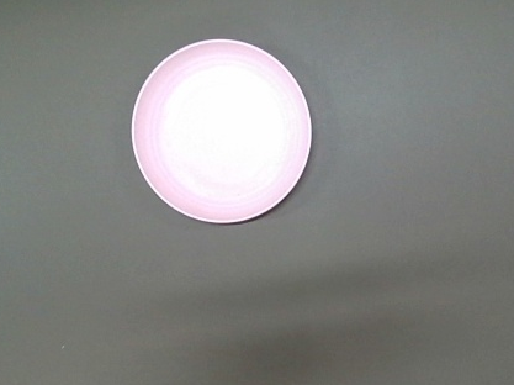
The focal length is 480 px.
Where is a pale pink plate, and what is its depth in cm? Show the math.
Location: (220, 124)
Edge pixels: (221, 40), (221, 222)
Size in the image = 222 - 40 = 182 px
Real size ≈ 19.7 cm
Distance = focal length · real size / size in the image = 480 · 19.7 / 182 = 52.0 cm
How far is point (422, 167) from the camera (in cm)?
54.3
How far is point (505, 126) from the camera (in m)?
0.54
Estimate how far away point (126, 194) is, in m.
0.56
